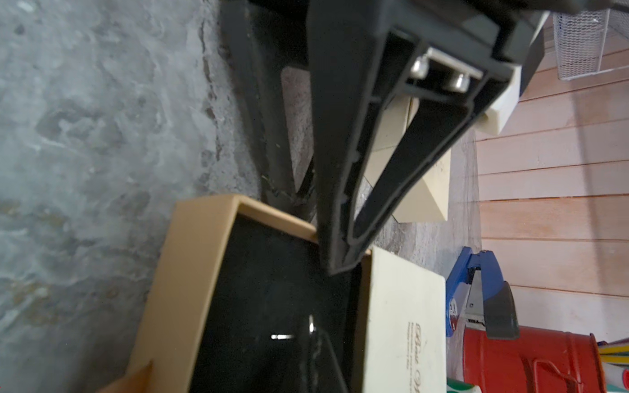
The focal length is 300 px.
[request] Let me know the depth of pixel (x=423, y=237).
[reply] 0.276 metres
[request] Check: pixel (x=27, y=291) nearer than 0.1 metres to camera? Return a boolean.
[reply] True
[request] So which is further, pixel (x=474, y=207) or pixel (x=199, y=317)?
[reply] Pixel (x=474, y=207)
